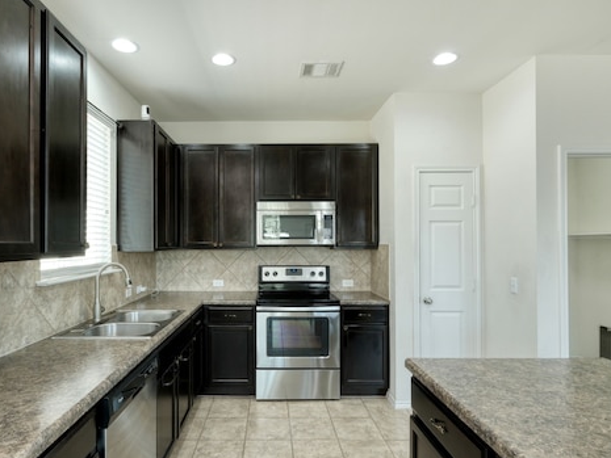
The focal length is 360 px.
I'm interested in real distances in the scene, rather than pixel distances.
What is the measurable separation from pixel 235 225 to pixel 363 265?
1500 mm

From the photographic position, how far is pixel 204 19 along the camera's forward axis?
7.01ft

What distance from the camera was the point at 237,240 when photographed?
3715mm

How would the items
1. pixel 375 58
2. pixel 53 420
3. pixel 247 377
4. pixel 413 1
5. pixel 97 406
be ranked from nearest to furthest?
pixel 53 420, pixel 97 406, pixel 413 1, pixel 375 58, pixel 247 377

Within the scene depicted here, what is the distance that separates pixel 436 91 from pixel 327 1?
5.68 feet

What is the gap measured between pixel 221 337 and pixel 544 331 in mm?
2587

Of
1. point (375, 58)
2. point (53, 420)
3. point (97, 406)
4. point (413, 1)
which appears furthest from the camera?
point (375, 58)

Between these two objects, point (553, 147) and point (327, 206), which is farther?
point (327, 206)

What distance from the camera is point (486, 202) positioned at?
136 inches

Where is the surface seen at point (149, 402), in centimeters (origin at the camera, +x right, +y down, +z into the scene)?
(-85, 94, 185)

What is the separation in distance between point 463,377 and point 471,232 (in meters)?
2.27

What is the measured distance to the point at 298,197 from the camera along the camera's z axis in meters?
3.80

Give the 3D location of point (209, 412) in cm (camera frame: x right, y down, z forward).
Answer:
(-85, 161, 305)

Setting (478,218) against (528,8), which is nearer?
(528,8)

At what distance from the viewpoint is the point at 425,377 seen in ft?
4.98

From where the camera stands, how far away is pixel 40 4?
140cm

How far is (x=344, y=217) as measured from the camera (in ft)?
12.6

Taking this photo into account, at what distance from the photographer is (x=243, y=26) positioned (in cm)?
224

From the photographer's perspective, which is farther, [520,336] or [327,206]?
[327,206]

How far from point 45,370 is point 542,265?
3121 millimetres

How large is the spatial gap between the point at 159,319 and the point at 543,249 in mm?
2887

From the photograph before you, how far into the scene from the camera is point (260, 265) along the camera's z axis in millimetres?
3918

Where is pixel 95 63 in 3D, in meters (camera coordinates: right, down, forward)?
(-1.55, -1.22, 2.54)
